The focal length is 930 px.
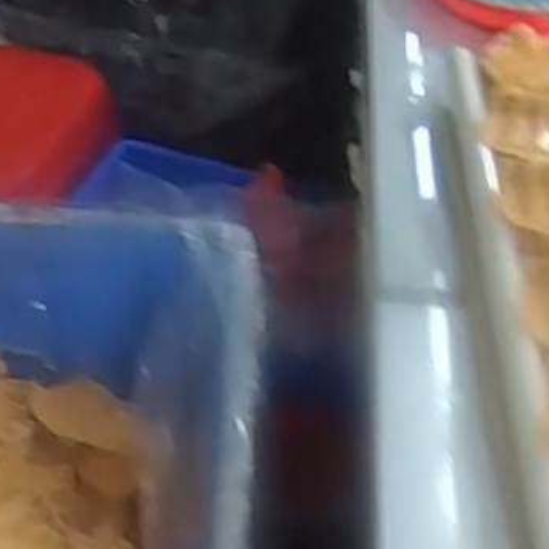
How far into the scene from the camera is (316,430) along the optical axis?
0.73 metres

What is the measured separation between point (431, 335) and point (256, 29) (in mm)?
882

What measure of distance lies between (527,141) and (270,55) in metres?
0.74

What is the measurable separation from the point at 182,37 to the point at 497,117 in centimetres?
79.1

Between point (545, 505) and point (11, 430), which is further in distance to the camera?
point (11, 430)

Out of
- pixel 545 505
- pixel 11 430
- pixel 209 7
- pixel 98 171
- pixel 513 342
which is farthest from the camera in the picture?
pixel 209 7

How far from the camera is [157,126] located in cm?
139.6

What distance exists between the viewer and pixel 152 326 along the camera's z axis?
2.370 ft

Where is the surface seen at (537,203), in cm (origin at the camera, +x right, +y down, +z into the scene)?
(15.2, -4.1, 55.4)

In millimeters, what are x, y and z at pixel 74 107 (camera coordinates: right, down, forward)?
(-294, -244, 1355)

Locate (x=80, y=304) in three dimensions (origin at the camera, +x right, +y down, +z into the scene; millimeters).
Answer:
(-155, 24, 738)

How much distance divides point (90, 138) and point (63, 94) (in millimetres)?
99

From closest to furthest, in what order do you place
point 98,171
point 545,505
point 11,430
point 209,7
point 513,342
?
point 545,505 → point 513,342 → point 11,430 → point 98,171 → point 209,7

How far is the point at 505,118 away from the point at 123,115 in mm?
880

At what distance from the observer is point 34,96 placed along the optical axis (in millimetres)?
1355

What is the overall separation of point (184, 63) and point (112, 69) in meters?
0.12

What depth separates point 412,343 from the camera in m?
0.50

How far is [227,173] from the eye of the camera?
1.02m

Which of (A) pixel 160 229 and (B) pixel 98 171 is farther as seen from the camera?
(B) pixel 98 171

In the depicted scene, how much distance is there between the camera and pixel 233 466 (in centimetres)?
53.4

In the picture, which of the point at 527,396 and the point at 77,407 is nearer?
the point at 527,396

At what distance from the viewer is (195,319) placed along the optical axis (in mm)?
663

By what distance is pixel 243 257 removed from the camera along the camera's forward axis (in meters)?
0.65
